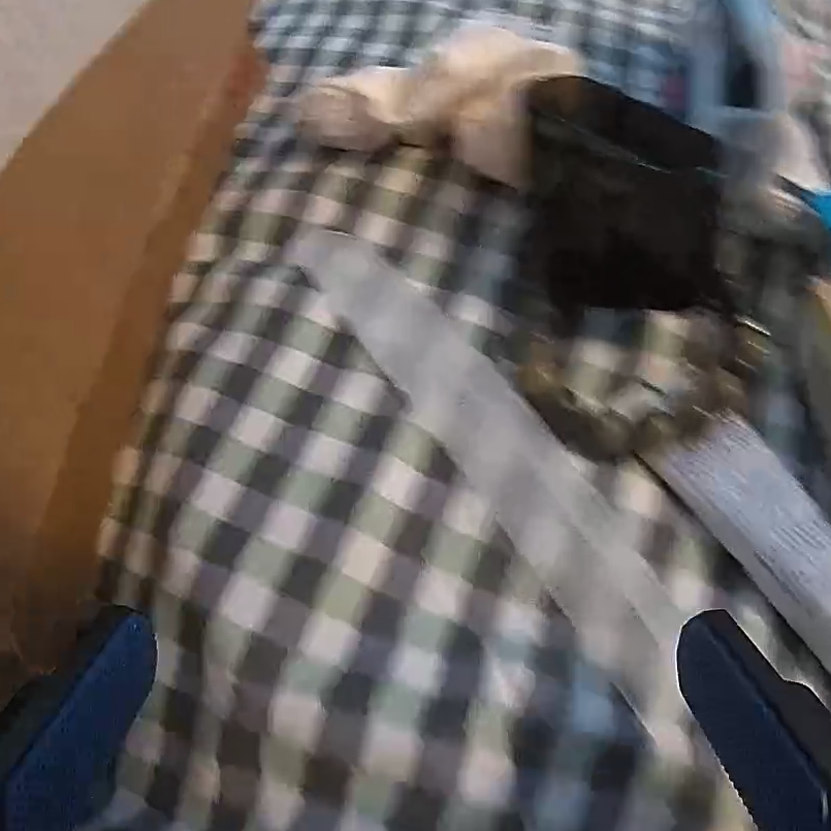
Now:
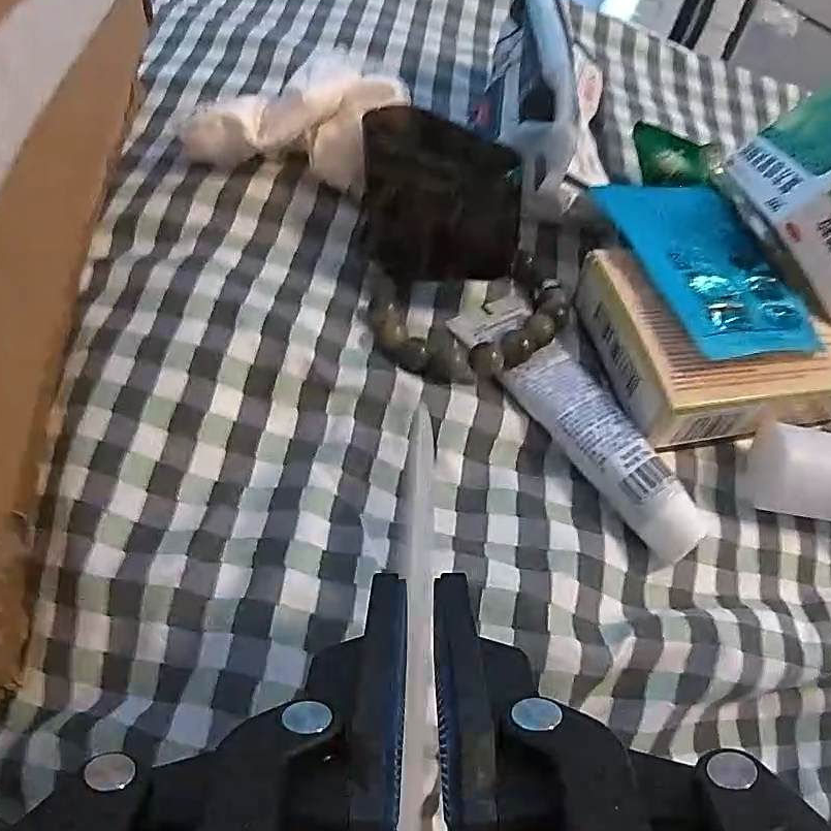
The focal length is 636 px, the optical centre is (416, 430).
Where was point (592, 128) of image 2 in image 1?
[802, 118]
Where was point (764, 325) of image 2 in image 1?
out of view
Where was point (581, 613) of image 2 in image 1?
hidden
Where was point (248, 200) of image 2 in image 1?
[381, 194]
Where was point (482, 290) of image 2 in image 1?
[669, 324]
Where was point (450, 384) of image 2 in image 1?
[624, 453]
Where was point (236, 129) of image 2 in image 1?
[365, 106]
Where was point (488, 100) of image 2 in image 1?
[678, 78]
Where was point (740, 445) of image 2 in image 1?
out of view
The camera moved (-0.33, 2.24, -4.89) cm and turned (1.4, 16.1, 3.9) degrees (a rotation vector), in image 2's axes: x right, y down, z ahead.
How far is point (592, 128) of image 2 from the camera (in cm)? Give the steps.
Same point in image 1: (802, 118)
Lens distortion: too large to triangulate
Depth by eye ≈ 28.0 cm
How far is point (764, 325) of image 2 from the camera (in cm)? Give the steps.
Same point in image 1: out of view, so can't triangulate
Depth by eye ≈ 19.7 cm
